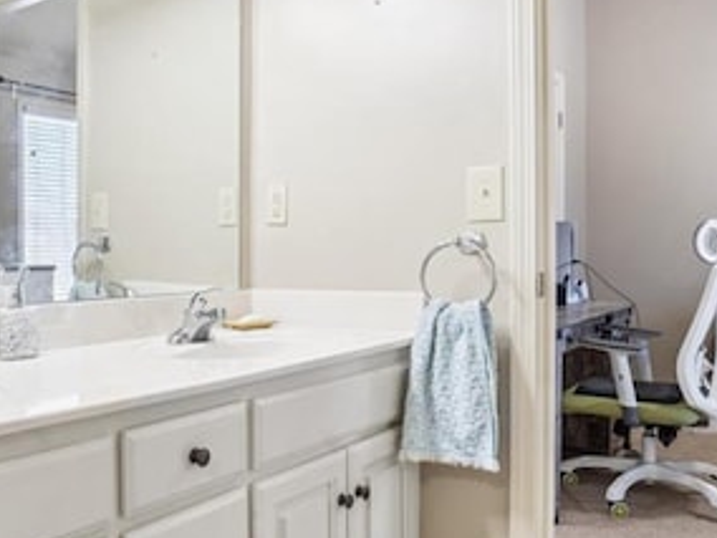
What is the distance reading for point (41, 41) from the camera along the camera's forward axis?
159 centimetres

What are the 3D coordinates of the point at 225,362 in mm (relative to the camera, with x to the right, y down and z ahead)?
(-270, 186, 1457)

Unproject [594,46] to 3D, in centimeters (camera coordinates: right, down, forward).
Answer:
(145, -142, 504)

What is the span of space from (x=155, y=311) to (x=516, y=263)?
2.91 ft

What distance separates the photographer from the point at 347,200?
2.00 meters

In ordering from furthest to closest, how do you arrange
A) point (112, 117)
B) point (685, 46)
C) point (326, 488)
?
1. point (685, 46)
2. point (112, 117)
3. point (326, 488)

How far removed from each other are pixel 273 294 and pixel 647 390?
6.14 feet

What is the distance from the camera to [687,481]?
305 centimetres

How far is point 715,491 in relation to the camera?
298 cm

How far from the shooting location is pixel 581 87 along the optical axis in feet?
16.4

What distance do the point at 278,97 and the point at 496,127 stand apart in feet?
2.11

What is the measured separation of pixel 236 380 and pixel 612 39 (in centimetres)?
442

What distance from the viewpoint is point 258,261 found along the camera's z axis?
2.15 m

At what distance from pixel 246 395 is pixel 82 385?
0.29m

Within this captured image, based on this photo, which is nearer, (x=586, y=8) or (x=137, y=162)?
(x=137, y=162)

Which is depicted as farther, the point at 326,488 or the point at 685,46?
the point at 685,46

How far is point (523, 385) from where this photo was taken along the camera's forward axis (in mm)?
1789

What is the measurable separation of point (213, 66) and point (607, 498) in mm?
2193

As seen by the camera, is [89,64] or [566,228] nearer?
[89,64]

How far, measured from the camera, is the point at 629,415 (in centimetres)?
306

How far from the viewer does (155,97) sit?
1.93 meters

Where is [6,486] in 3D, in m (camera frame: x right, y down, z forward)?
(-0.45, 0.28, 0.89)

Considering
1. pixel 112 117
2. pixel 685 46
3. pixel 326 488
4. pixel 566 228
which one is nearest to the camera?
pixel 326 488
